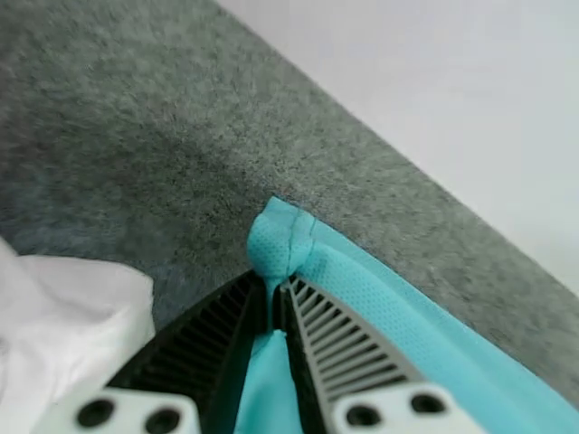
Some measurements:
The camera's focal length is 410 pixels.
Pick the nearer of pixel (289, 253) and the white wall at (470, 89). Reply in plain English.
Pixel (289, 253), it seems.
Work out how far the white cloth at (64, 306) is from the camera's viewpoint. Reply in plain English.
I'd estimate 17.1cm.
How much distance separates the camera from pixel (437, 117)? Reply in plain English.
Its depth is about 28.0cm.
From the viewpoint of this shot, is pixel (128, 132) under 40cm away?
yes
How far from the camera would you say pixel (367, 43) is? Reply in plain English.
26.8cm, roughly.
